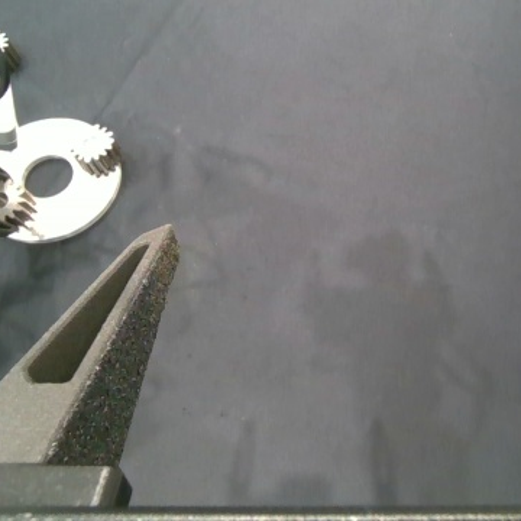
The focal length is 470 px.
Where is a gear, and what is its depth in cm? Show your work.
Position in the image: (96, 152)
Endpoints: (85, 170), (113, 137)
Apparent span = sqrt((113 - 85)^2 + (170 - 137)^2) = 43 px
Real span: about 4.2 cm
Depth = focal length * real span / apparent span = 470 * 4.2 / 43 = 45.9 cm
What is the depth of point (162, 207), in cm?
46.2
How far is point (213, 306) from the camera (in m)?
0.426
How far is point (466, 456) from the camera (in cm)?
38.7
